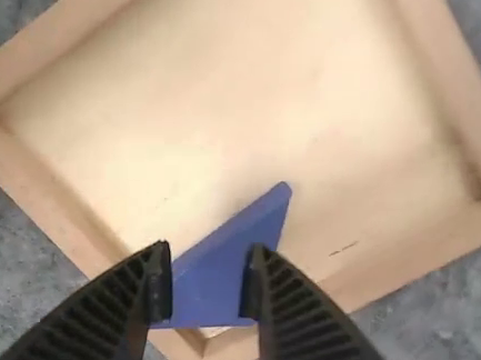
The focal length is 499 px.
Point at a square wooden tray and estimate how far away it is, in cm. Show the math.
Pixel: (267, 80)
Edges: (37, 224), (451, 15)
Apparent size = sqrt((451 - 37)**2 + (224 - 15)**2) = 464 px
Actual size ~ 12.8 cm
Distance = focal length * actual size / apparent size = 499 * 12.8 / 464 = 13.8 cm
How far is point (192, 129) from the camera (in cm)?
14.4
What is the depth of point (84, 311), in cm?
10.1
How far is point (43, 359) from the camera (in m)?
0.088
